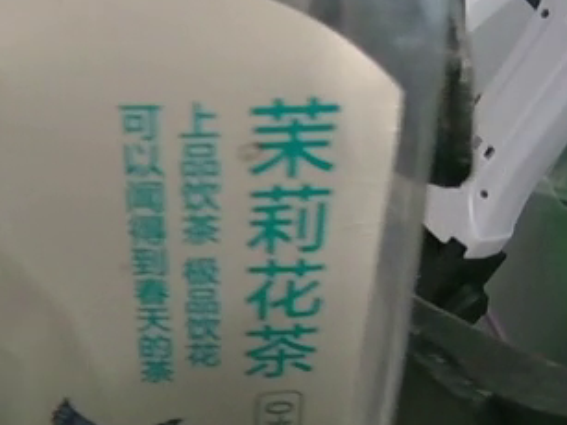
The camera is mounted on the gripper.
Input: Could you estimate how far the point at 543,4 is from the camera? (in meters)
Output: around 0.444m
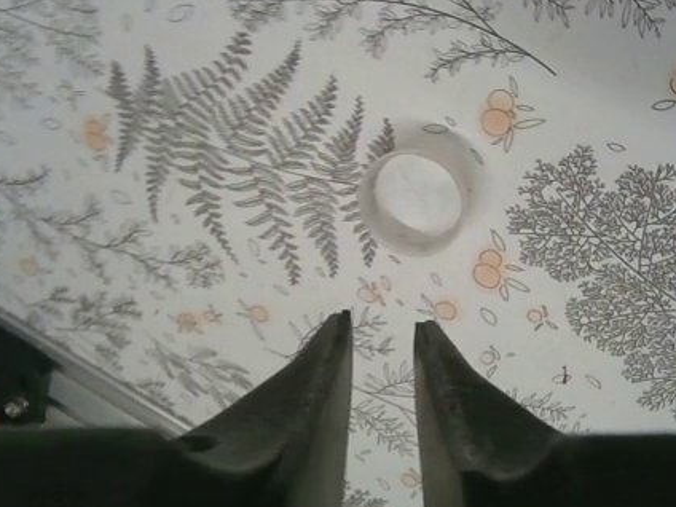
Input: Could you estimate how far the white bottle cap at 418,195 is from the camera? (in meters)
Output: around 0.238m
